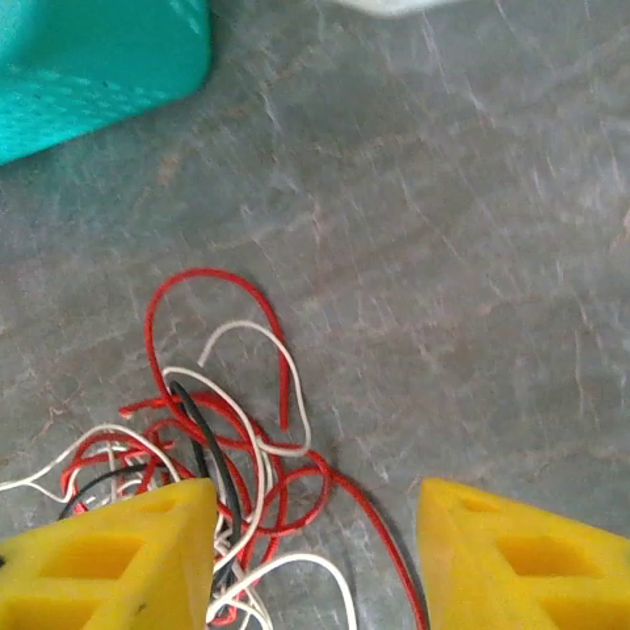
The teal basket at <70, 82> lies roughly 168 mm from the fingertips.
